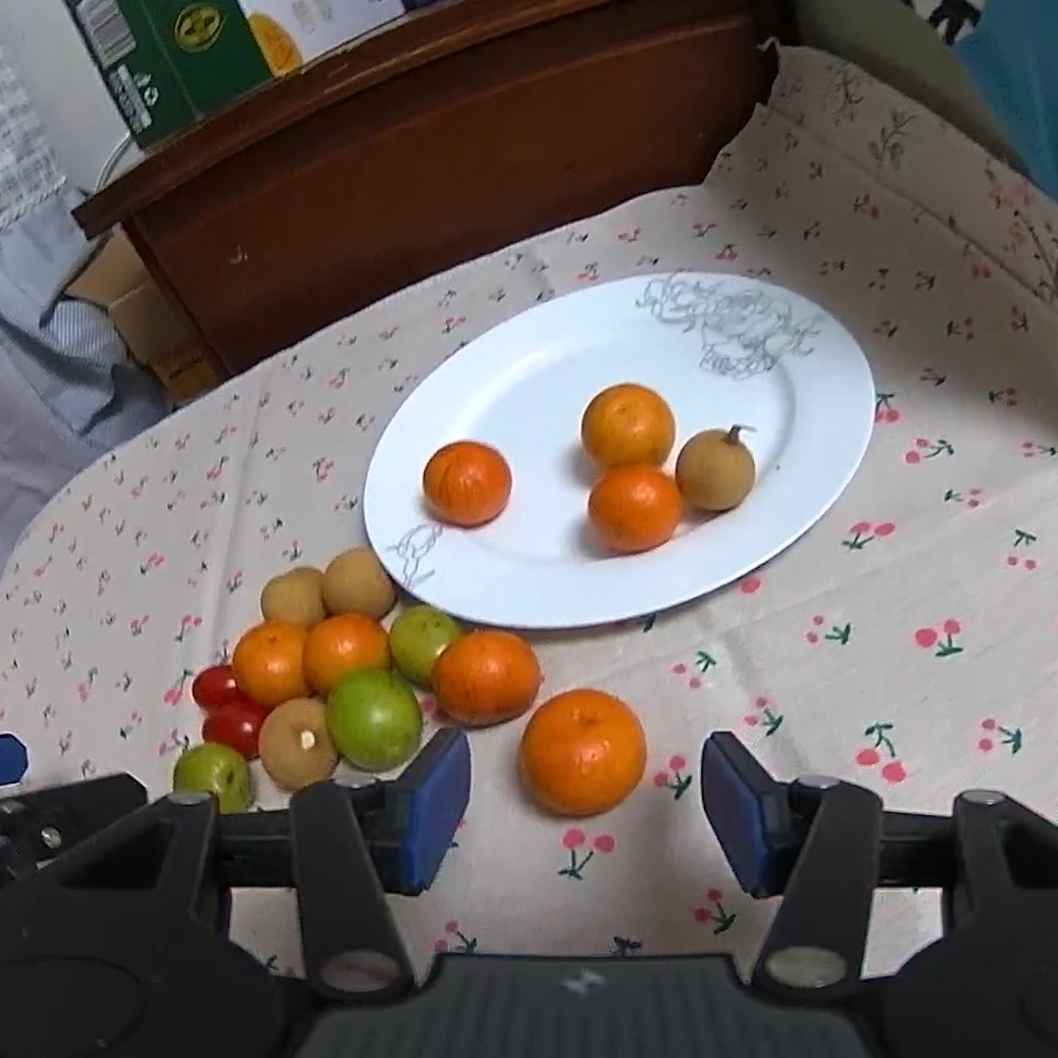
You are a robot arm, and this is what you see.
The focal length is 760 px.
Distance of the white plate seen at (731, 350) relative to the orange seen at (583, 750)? 19.7 cm
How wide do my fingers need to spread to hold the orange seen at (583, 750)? 3.3 cm
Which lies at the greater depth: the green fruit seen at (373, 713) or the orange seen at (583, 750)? The green fruit
